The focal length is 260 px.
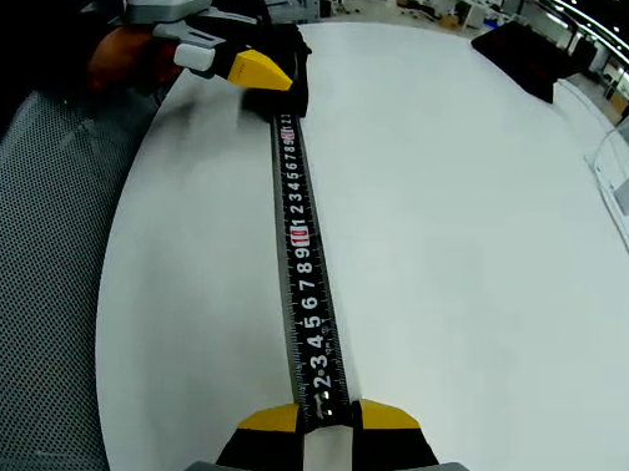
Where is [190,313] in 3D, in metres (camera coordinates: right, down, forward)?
(-0.075, 0.045, 0.142)

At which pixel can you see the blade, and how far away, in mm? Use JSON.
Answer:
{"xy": [302, 242], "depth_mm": 138}

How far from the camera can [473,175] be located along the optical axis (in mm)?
184

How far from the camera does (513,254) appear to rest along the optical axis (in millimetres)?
150

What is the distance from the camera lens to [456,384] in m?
0.114

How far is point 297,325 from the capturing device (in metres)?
0.115

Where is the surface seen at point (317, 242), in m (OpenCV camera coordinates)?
(0.002, 0.004, 0.141)

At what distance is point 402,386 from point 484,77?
41.6 centimetres

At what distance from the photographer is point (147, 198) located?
190 mm

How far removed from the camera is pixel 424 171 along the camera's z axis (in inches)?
7.29

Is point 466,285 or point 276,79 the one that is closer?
point 466,285

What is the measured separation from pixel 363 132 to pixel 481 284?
14.8 centimetres

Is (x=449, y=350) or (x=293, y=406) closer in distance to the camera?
(x=293, y=406)

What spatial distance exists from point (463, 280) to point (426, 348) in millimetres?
49

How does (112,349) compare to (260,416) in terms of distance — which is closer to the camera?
(260,416)

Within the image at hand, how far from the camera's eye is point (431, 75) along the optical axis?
0.874ft

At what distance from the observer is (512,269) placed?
0.474 ft

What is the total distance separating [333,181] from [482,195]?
4.55 inches
